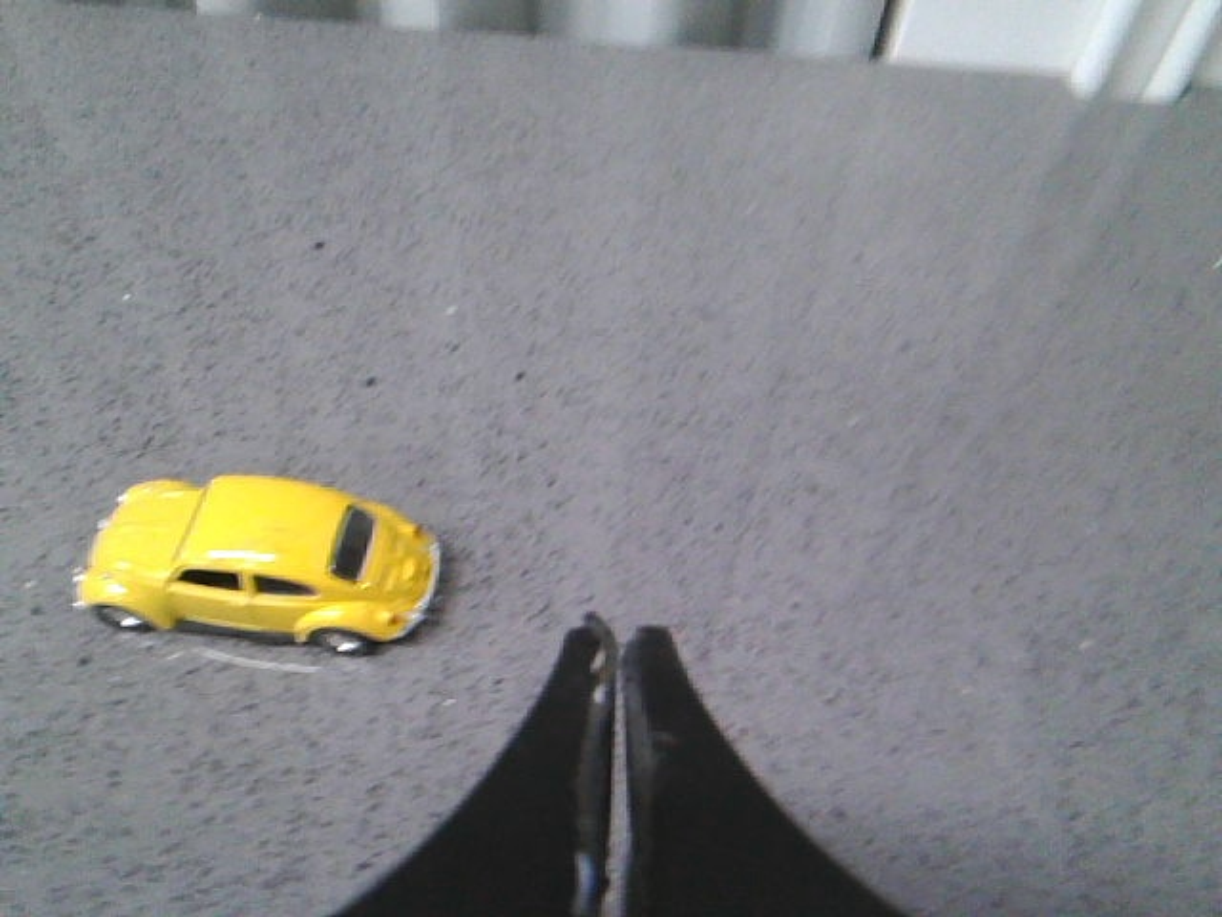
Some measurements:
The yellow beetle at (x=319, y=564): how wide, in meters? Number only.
0.048
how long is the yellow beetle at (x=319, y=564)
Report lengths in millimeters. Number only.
105
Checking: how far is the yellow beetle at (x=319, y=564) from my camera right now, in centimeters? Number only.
28.0
